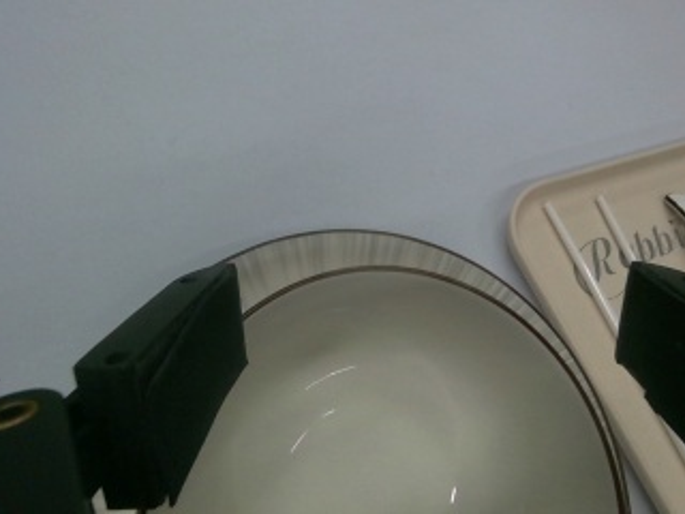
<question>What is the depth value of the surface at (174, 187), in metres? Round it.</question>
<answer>~0.23 metres</answer>
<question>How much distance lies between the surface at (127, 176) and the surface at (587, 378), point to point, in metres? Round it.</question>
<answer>~0.23 metres</answer>
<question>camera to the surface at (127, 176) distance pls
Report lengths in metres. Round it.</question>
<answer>~0.23 metres</answer>
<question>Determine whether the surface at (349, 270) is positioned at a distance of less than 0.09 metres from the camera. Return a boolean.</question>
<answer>false</answer>
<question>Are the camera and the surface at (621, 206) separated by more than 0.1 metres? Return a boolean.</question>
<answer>true</answer>
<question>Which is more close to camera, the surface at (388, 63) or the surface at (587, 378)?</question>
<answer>the surface at (587, 378)</answer>
